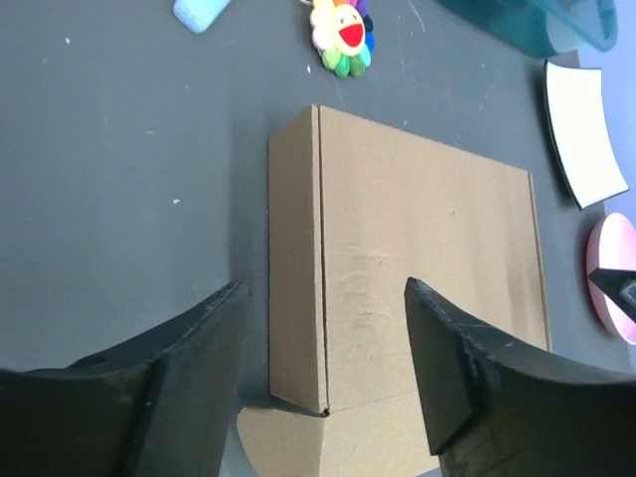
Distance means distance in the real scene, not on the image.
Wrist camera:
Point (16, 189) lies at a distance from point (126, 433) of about 7.5 inches.
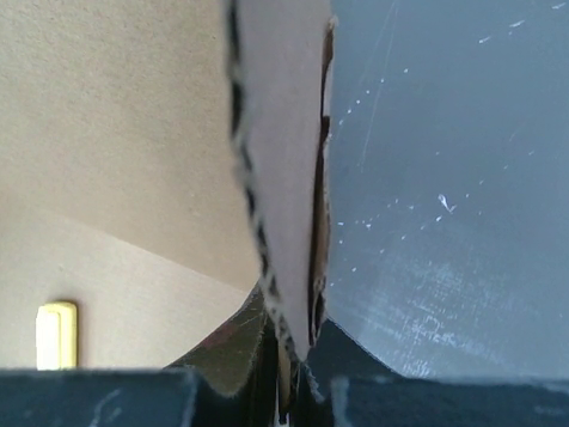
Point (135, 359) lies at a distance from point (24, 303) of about 3.4 inches.
